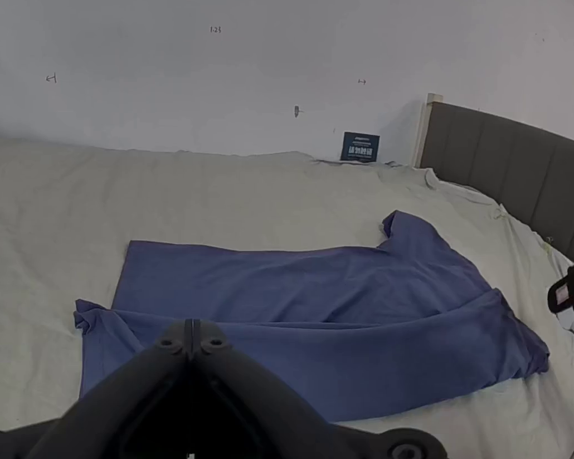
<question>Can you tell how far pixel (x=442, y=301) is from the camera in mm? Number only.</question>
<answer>488</answer>
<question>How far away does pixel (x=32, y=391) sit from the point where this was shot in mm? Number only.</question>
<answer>211</answer>
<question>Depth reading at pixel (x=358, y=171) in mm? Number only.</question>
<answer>1123</answer>
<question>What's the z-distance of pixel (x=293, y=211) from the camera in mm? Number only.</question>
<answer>722</answer>
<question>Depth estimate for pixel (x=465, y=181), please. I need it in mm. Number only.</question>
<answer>1051</answer>
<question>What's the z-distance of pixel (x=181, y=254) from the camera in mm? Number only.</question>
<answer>475</answer>
